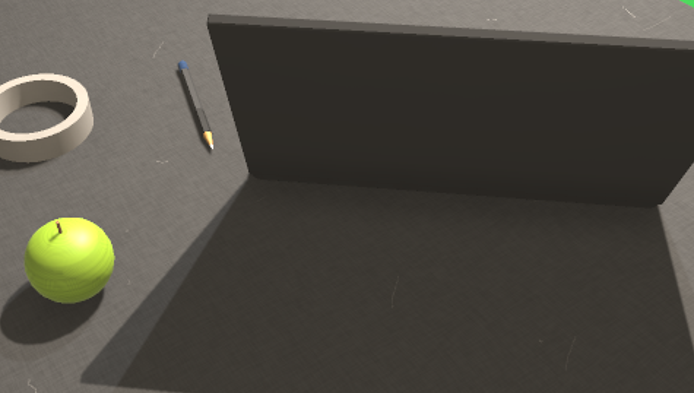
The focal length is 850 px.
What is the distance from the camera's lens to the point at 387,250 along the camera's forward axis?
25.58 inches

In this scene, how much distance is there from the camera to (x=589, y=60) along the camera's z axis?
0.514 meters

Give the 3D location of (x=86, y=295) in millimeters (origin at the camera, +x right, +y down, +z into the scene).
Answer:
(-182, 70, 590)

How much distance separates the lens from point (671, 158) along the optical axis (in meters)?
0.611

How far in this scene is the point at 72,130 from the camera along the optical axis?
0.721 meters

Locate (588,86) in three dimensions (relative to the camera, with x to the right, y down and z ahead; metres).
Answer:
(0.151, -0.069, 0.540)

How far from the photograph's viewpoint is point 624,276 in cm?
63.4

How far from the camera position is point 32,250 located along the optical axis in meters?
0.578

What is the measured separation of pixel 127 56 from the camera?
832 millimetres

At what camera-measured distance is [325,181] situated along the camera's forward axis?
2.289ft

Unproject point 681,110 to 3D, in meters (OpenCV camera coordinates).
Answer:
(0.214, -0.055, 0.554)

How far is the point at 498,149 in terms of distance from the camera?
623 mm
